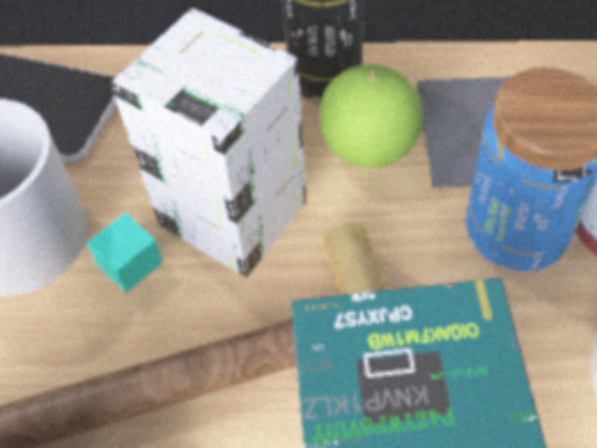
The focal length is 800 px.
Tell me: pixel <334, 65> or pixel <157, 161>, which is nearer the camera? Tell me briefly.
Pixel <157, 161>.

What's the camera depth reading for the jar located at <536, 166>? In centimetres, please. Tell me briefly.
Close to 38.8 centimetres.

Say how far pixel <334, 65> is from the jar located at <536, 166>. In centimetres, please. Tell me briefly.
approx 17.6 centimetres

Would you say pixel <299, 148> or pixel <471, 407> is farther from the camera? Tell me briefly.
pixel <299, 148>

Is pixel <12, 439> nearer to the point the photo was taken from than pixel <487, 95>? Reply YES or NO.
YES

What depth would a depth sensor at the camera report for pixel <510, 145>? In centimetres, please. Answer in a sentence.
That's 38.9 centimetres.

